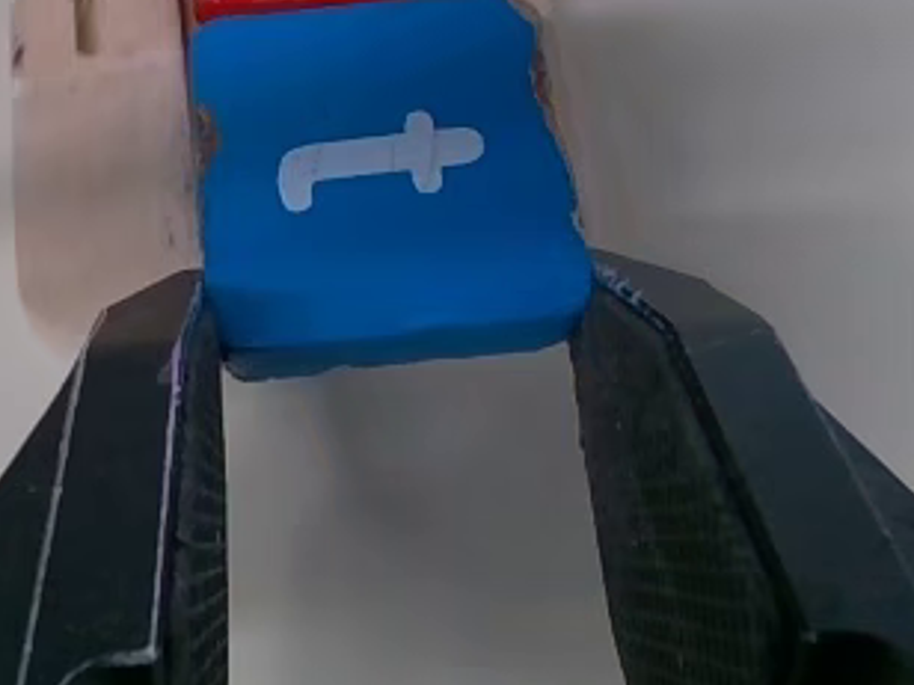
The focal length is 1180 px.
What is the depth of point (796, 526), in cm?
6.2
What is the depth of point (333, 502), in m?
0.100
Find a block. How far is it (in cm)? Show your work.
Pixel: (390, 203)
Edges: (204, 202), (564, 163)
Apparent size = sqrt((564 - 204)^2 + (202 - 163)^2) = 362 px
True size ≈ 3.0 cm
Depth = focal length * true size / apparent size = 1180 * 3.0 / 362 = 9.8 cm
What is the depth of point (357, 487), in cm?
10.0
